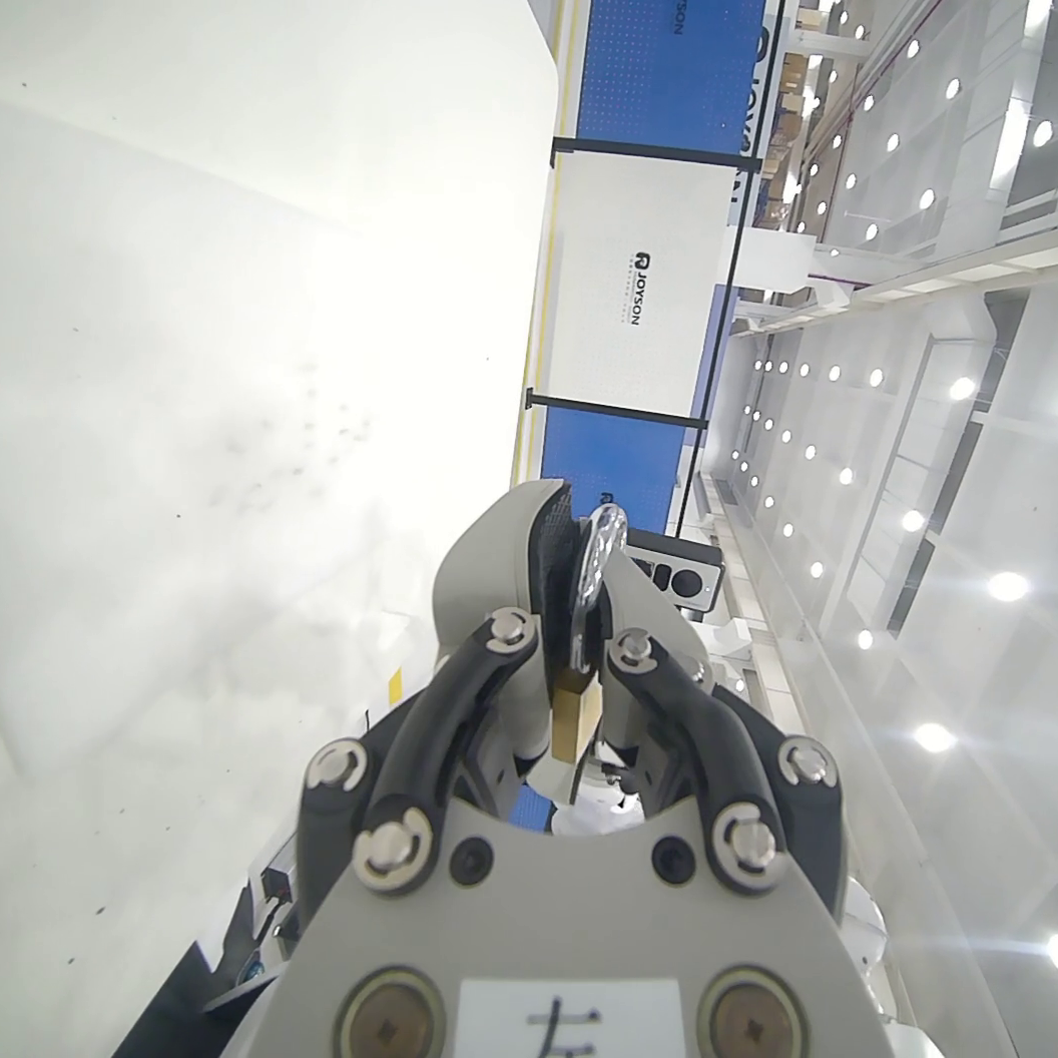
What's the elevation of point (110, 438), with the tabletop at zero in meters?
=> 0.000 metres
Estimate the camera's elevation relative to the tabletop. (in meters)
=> 0.173 metres
